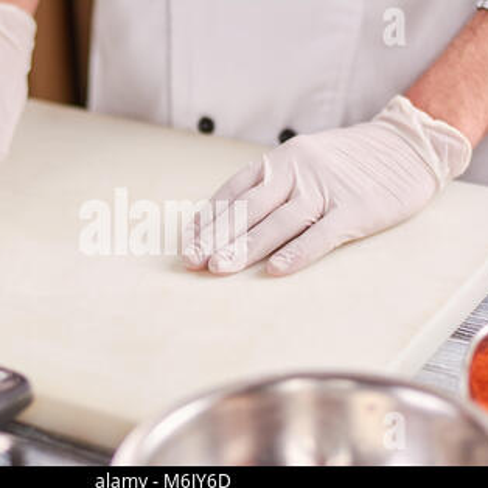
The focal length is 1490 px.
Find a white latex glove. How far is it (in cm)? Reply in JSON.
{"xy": [330, 190], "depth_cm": 100.7}
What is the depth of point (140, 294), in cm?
95.4
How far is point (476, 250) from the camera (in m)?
0.990
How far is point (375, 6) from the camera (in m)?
1.102
